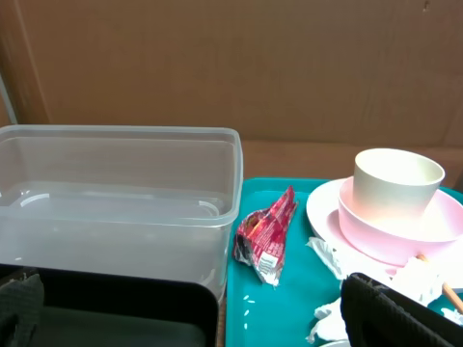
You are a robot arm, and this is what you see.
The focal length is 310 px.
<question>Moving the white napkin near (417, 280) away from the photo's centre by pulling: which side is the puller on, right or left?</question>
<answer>Right</answer>
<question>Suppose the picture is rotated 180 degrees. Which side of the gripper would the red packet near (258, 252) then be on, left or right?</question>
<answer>Left</answer>
